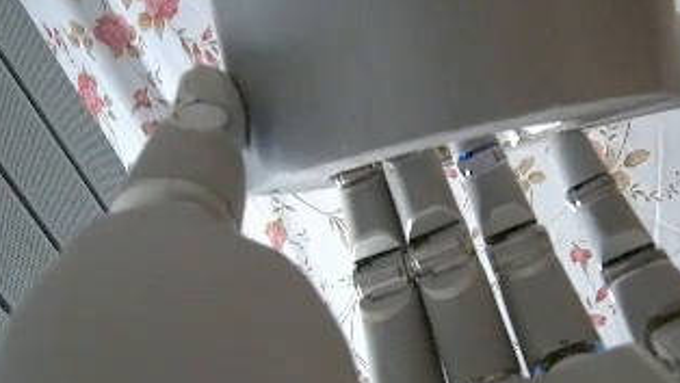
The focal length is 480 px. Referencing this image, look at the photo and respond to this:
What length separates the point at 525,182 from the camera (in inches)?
22.63

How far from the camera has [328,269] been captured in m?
0.70

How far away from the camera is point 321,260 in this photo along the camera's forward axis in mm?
698

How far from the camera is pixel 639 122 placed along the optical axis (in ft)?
1.69

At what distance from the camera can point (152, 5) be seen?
68.1 cm

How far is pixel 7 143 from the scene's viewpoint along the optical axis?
1.37 metres

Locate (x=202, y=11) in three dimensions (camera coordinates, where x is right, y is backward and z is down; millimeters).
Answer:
(-170, -661, -204)

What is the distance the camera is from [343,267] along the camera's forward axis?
691 mm

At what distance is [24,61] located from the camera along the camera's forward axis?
4.935 feet

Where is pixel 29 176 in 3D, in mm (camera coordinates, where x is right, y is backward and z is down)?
(-822, -1377, -26)

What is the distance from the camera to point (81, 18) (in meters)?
0.73

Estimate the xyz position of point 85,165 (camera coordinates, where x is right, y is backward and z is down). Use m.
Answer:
(-0.744, -1.515, -0.059)
